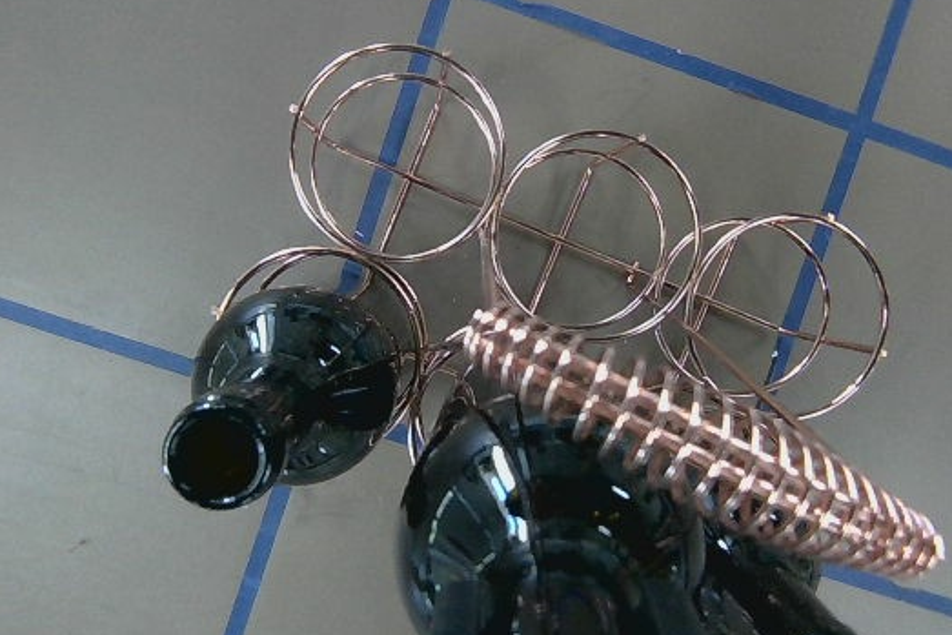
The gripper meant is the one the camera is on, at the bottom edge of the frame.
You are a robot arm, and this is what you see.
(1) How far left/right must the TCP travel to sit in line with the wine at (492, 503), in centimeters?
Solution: 1.3 cm left
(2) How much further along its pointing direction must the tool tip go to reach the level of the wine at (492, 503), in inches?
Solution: 1.1 in
